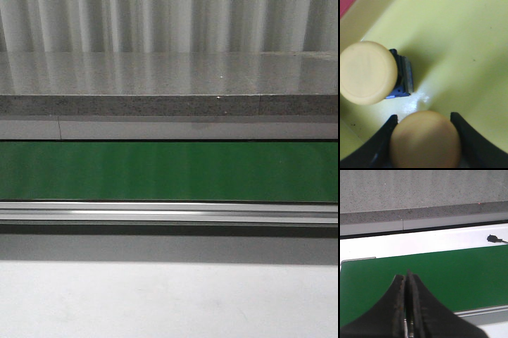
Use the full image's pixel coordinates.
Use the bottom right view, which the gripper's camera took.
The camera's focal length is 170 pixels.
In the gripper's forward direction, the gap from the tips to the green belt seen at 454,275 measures 8.6 in.
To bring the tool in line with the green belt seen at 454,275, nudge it right.
